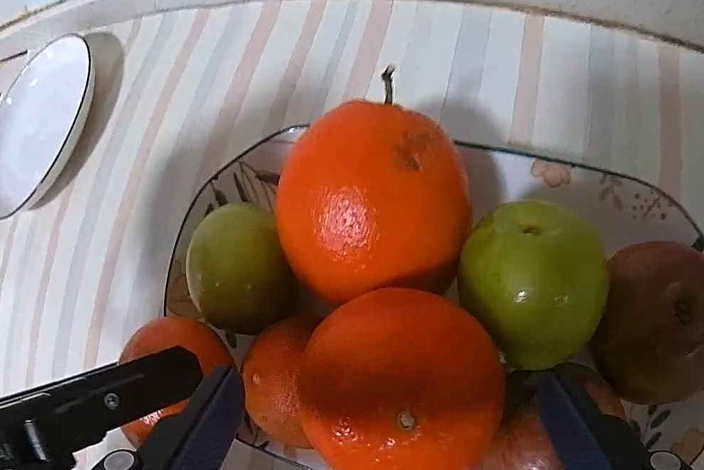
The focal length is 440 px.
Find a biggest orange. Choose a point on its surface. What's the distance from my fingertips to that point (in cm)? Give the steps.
Where the fingertips would meet: at (393, 376), depth ~ 12.9 cm
Biggest orange: at (372, 204), depth ~ 14.2 cm
Ahead = object depth - fingertip depth = 14.2 - 12.9 = 1.3 cm
Right of the fingertips ~ -0.7 cm
Down from the fingertips ~ -5.2 cm
Total distance = sqrt(ahead**2 + right**2 + down**2) = sqrt(1.3**2 + (-0.7)**2 + (-5.2)**2) = 5.4 cm
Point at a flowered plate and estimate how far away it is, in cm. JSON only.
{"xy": [629, 197], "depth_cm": 17.7}
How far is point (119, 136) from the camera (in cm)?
27.7
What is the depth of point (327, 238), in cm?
14.7
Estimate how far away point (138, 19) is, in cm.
30.0
